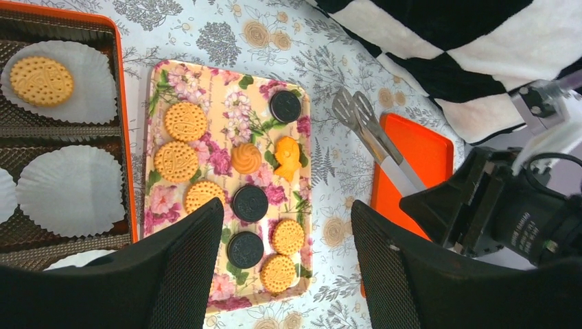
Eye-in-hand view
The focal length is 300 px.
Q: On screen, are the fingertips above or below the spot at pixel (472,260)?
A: Above
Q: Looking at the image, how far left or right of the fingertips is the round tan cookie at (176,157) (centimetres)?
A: Left 13.1 centimetres
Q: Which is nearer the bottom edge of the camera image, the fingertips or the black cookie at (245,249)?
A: The black cookie at (245,249)
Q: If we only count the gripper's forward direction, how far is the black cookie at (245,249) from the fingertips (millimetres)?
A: Approx. 75 millimetres
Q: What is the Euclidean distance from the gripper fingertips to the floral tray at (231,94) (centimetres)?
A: Approx. 27.8 centimetres
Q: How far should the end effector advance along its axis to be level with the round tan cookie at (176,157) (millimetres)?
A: Approx. 143 millimetres
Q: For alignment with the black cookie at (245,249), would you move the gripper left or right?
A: Left
